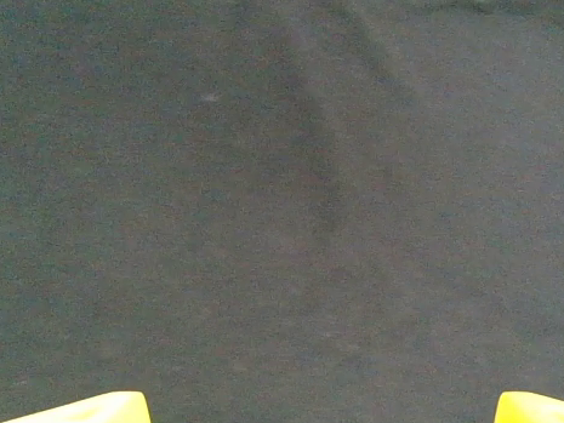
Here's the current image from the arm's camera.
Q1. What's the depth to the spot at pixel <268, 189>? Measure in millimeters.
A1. 236 mm

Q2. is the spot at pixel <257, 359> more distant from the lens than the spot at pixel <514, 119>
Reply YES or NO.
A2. NO

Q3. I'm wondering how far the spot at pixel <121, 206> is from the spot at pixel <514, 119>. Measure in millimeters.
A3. 233 mm

